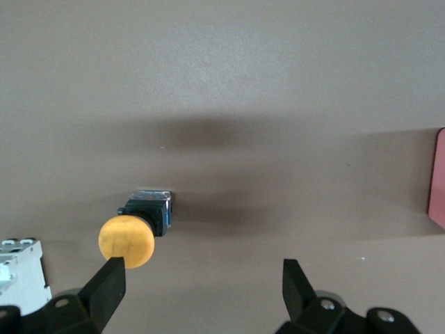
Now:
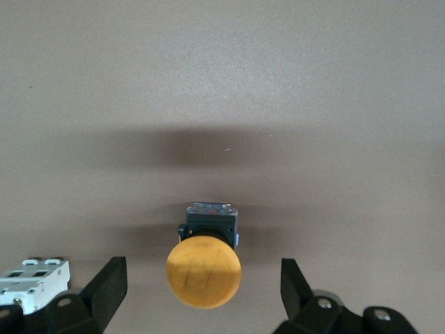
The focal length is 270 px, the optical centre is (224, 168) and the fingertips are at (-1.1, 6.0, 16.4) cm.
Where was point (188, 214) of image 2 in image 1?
[128, 200]
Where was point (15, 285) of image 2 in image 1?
out of view
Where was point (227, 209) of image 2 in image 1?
[163, 195]
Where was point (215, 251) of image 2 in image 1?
[132, 226]
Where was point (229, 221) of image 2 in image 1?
[159, 205]
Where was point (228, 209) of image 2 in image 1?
[164, 195]
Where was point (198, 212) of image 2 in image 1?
[138, 198]
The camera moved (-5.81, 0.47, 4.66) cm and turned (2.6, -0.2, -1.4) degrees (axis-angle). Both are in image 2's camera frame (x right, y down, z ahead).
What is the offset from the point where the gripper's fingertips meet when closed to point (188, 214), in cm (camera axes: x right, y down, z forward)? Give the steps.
Match in image 1: (128, 200)
Lens distortion: small
Without the rotation = (128, 200) rotated by (-2.6, 0.2, 1.4) degrees = (128, 210)
Disparity in x = 128 − 188 = -60 px
Pixels from centre = 128 − 224 = -96 px
Depth = (focal length × move right − pixels from centre × move ahead) / disparity = (270 × (-5.81) − (-96) × 4.66) / (-60) = (-1568.7 − (-447.36)) / (-60) = -1121.34 / (-60) = 18.7 cm
Right of the camera = (x − centre x) × depth / focal length = (188 − 224) × 18.7 / 270 = -2.5 cm
Down from the camera = (y − centre y) × depth / focal length = (214 − 168) × 18.7 / 270 = 3.2 cm
From the fingertips = (right, down, depth) − fingertips = (-2.5, 3.2, 18.7) − (-1.1, 6.0, 16.4) = (-1.4, -2.8, 2.3) cm
If I closed now, would that point be between the fingertips? no
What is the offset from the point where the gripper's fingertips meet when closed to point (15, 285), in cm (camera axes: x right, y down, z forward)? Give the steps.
Match in image 1: out of view, so can't triangulate
Depth ≈ 17.8 cm
Right of the camera = (x − centre x) × depth / focal length = (15 − 224) × 17.8 / 270 = -13.8 cm
Down from the camera = (y − centre y) × depth / focal length = (285 − 168) × 17.8 / 270 = 7.7 cm
From the fingertips = (right, down, depth) − fingertips = (-13.8, 7.7, 17.8) − (-1.1, 6.0, 16.4) = (-12.7, 1.7, 1.4) cm
If I closed now, would that point be between the fingertips? no
